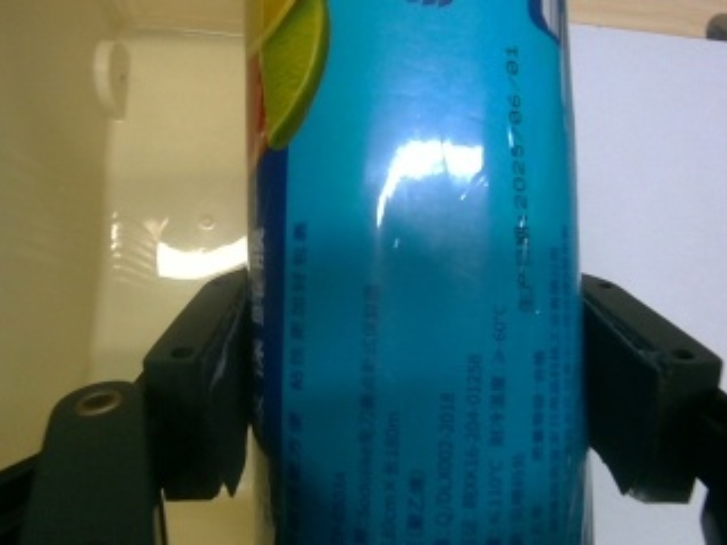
### Give the 3D distance separating point (87, 130) and the blue can at (416, 273). Answer in centimeters. Just the number.
31.3

### Which is the more faraway one, point (562, 430) or point (87, 130)?
point (87, 130)

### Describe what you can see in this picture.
Two black gripper fingers hold a shiny blue cylindrical package with printed text and a picture of a lime slice, above a cream-coloured plastic container and a white surface.

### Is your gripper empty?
No, your gripper is holding something between its fingers.

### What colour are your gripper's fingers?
Your gripper's fingers are black.

### Quick one: depth of the blue can at (416, 273), in centimeters? Just the number.
7.1

### Compute the depth of point (280, 346) in camera coordinates. Answer in centimeters. Just the number.
7.2

